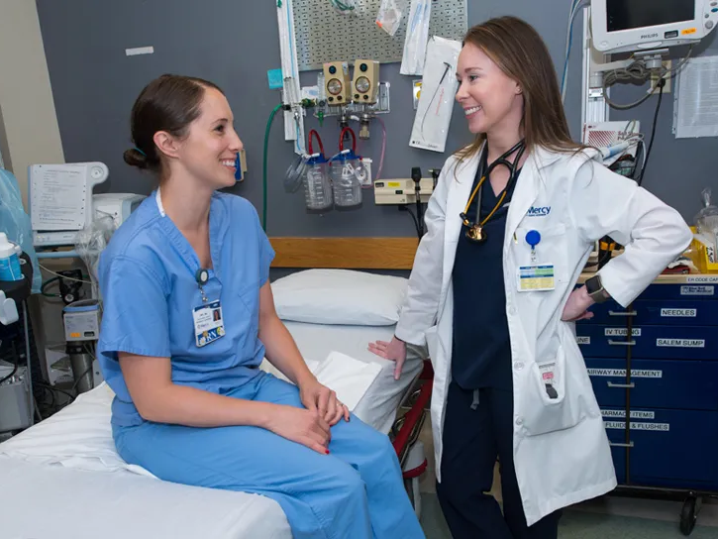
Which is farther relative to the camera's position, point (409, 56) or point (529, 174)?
point (409, 56)

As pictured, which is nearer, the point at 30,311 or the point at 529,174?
the point at 529,174

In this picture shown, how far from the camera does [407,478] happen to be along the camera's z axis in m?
2.03

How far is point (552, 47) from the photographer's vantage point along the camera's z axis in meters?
2.36

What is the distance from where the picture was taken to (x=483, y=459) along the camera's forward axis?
158 centimetres

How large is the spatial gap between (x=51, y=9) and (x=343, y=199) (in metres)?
1.88

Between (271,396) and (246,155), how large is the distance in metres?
1.73

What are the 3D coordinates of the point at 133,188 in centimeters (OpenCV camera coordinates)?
(-121, -43, 326)

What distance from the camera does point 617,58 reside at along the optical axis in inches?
89.5

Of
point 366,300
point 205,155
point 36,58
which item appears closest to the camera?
point 205,155

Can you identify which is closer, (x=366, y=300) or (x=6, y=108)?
(x=366, y=300)

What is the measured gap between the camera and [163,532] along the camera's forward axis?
3.57 ft

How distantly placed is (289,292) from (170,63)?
56.0 inches

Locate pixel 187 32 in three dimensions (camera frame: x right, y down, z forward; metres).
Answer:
(-0.82, -1.14, 2.93)

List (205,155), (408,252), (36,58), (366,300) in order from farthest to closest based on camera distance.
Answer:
(36,58), (408,252), (366,300), (205,155)

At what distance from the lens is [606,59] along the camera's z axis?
7.44 feet

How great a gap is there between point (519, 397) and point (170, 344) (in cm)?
83

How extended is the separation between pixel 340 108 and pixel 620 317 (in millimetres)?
1476

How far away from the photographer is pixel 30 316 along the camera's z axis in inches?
128

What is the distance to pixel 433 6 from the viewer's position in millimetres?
2472

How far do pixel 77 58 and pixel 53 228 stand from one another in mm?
990

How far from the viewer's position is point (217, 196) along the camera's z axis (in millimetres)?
1600

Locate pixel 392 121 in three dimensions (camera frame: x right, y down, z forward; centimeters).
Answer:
(15, -66, 266)
